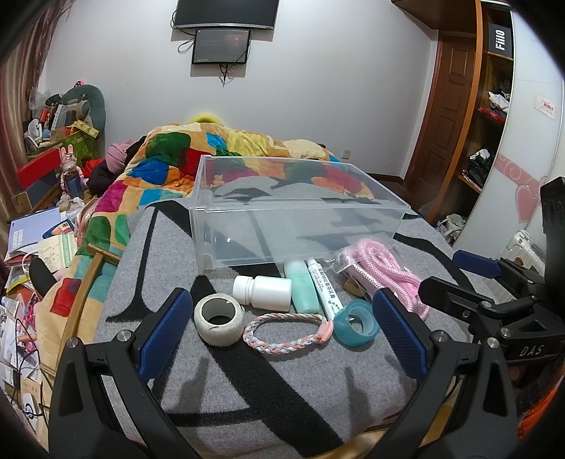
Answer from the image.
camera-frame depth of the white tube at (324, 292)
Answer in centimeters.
About 19.7 cm.
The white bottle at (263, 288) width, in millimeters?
About 28 mm.
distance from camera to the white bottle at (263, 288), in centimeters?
About 17.4 cm.
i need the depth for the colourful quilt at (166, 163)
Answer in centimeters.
About 60.7 cm.
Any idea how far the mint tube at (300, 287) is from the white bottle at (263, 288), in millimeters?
About 41 mm.
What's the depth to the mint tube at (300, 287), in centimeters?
About 19.8 cm.
